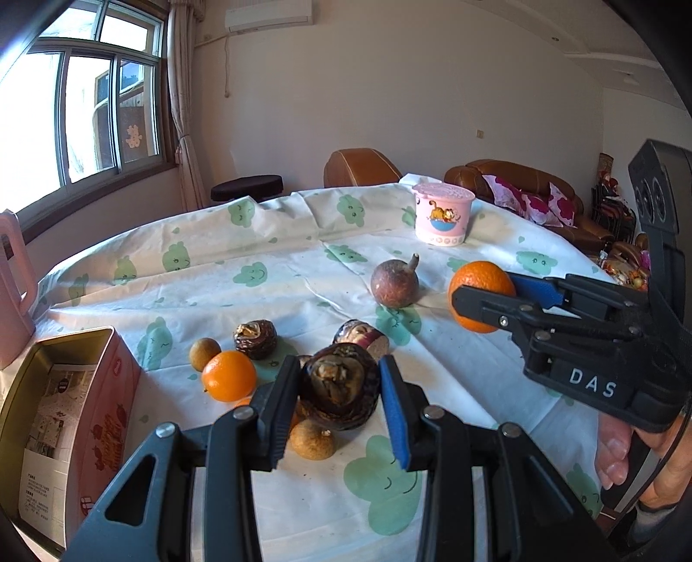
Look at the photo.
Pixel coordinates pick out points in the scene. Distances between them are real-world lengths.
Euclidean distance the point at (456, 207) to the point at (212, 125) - 2.49 meters.
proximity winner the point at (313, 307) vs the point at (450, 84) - The point at (313, 307).
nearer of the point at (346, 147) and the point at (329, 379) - The point at (329, 379).
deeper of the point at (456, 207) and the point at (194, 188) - The point at (194, 188).
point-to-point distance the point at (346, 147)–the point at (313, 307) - 2.33 meters.
